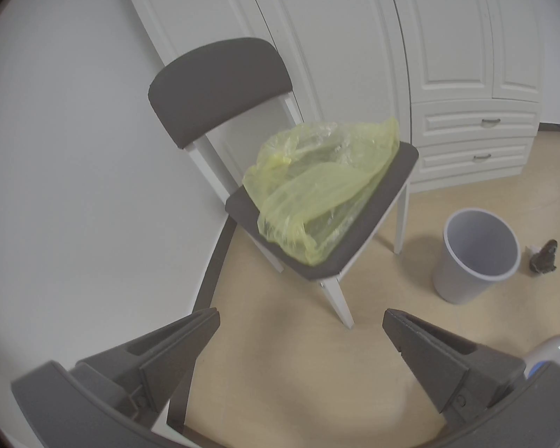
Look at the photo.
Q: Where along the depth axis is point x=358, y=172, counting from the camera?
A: 27.2 centimetres
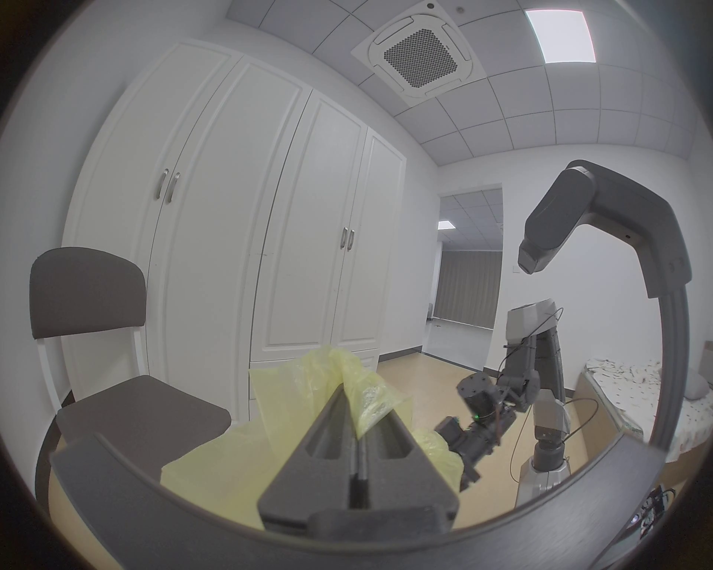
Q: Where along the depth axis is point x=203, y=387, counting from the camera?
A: 57.3 centimetres
